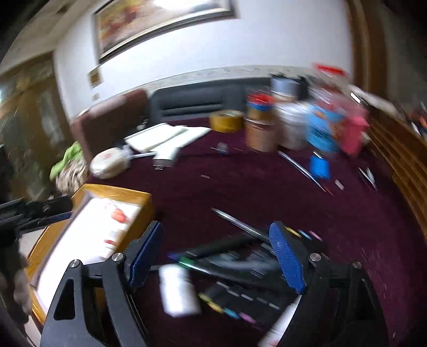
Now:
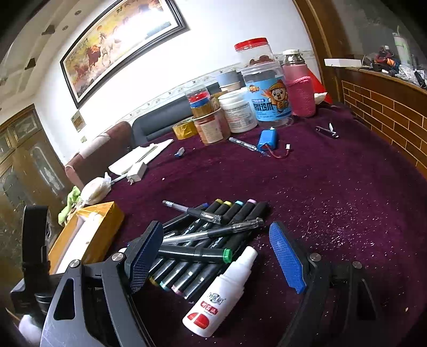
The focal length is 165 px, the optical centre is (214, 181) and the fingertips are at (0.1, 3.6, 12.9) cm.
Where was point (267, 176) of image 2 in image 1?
[321, 210]
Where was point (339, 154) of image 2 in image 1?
[376, 206]
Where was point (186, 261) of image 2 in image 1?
[253, 289]
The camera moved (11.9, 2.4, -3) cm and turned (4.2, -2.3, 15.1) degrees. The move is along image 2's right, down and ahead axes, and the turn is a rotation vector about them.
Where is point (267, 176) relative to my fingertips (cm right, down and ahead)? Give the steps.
Match in image 1: (321, 210)
Lens distortion: too large to triangulate
Depth ≈ 25.5 cm
Right of the camera ≈ 8.5 cm
Down from the camera ≈ -0.8 cm
From the fingertips = (right, down, depth) − fingertips = (8.5, -0.8, 25.5) − (0.1, 3.6, 12.9) = (8.4, -4.4, 12.6) cm
Is that point where the fingertips would close? no
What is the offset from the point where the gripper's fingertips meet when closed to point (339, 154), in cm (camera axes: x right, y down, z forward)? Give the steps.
Match in image 1: (376, 206)
Lens distortion: too large to triangulate
Depth ≈ 22.3 cm
Right of the camera ≈ 21.6 cm
Down from the camera ≈ -4.7 cm
From the fingertips = (right, down, depth) − fingertips = (21.6, -4.7, 22.3) − (0.1, 3.6, 12.9) = (21.5, -8.3, 9.4) cm
Is that point where the fingertips would close? no
